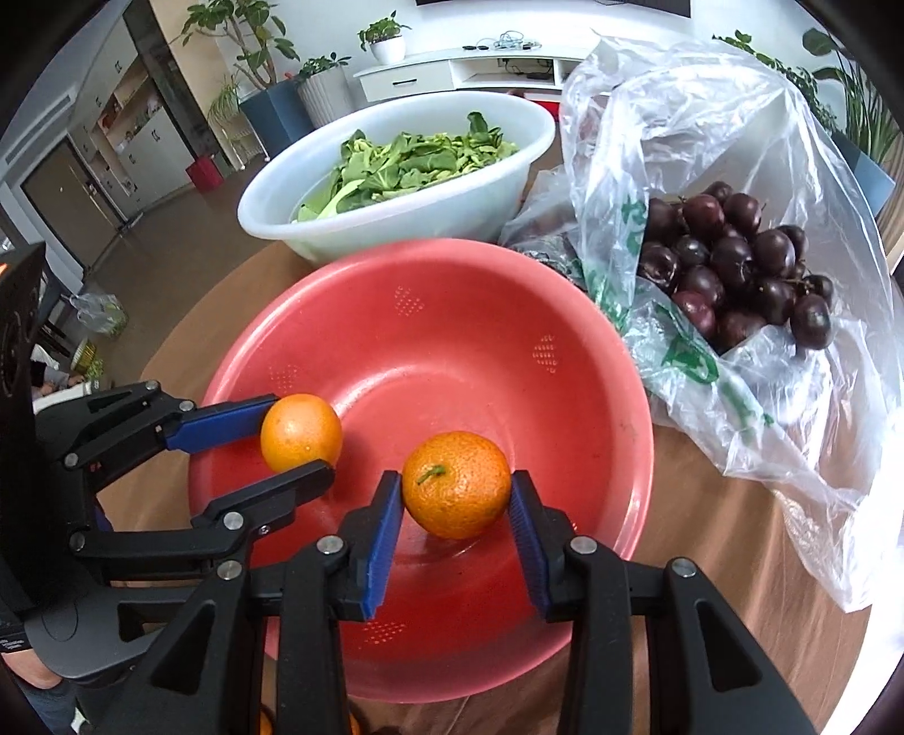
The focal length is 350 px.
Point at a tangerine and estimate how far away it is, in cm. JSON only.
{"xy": [456, 478], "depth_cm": 10.9}
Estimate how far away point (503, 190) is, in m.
0.166
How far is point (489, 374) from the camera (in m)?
0.179
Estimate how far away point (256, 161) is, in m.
1.912
